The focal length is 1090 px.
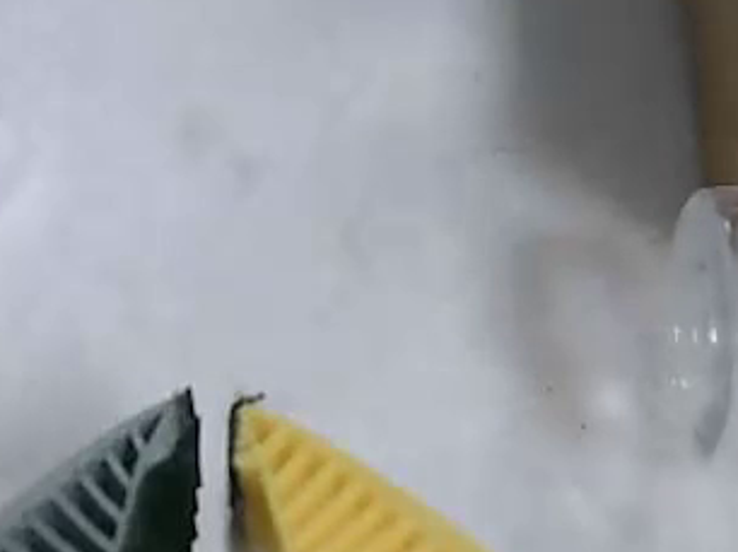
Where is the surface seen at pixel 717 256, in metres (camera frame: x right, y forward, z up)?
(0.064, 0.209, 0.004)

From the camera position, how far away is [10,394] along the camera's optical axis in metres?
0.199

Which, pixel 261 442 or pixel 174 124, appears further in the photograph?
pixel 174 124

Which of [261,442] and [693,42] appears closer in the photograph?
[261,442]

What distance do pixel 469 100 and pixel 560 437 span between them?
3.04 inches

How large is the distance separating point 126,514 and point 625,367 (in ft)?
0.380

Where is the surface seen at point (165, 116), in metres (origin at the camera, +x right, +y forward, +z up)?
(-0.044, 0.233, 0.035)

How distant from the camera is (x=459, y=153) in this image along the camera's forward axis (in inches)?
8.86

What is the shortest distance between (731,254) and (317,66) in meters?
0.094

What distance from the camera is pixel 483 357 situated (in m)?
0.200

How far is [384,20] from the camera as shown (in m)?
0.246

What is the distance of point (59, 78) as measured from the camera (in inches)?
9.45

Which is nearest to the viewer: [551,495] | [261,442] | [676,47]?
[261,442]

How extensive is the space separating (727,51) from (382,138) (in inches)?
2.67

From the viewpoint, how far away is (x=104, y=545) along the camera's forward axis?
0.102 metres

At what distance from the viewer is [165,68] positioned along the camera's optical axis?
0.241 m

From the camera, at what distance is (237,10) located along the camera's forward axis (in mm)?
249

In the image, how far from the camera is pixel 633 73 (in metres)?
0.235

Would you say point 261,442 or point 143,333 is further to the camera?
point 143,333

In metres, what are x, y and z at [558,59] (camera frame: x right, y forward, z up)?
(0.041, 0.237, 0.047)

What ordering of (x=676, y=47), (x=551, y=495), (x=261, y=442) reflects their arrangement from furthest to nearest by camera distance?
(x=676, y=47)
(x=551, y=495)
(x=261, y=442)

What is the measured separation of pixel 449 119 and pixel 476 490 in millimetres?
81

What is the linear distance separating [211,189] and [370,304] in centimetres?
4.3
